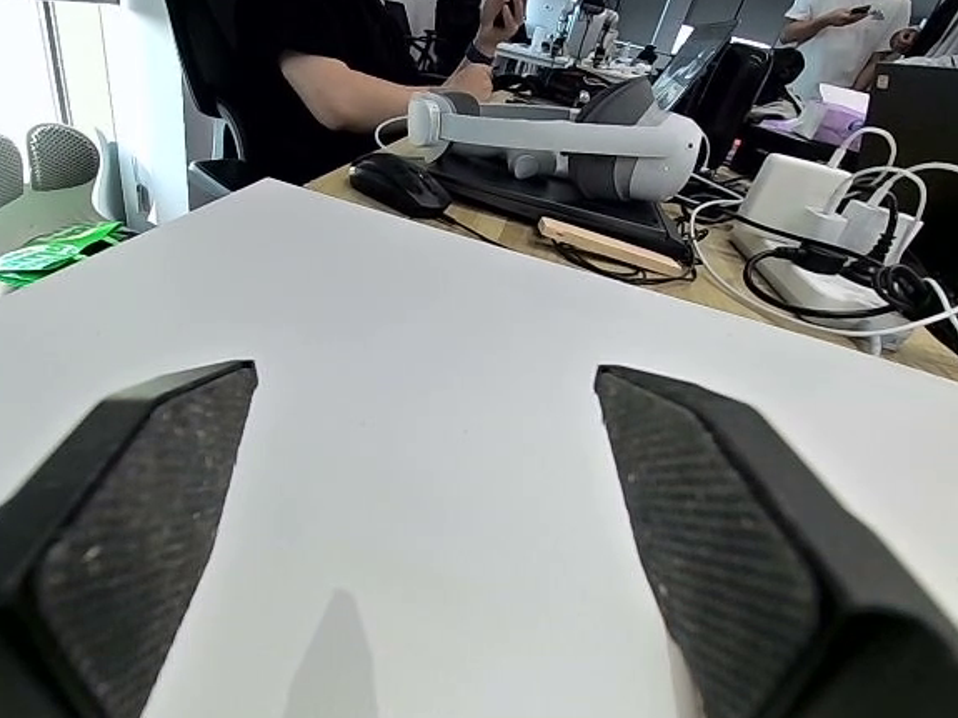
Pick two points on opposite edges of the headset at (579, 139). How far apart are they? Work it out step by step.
Real size ≈ 28.9 cm
Edge pixels: (410, 139), (705, 139)
Size in the image = 705 - 410 = 295 px
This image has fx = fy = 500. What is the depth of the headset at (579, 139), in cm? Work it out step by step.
Depth = focal length · real size / size in the image = 500 · 28.9 / 295 = 49.0 cm
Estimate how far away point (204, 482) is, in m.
0.078
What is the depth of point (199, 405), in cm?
7.6
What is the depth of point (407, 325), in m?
0.295
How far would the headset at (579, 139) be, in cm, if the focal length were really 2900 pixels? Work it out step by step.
Depth = focal length · real size / size in the image = 2900 · 28.9 / 295 = 284.1 cm
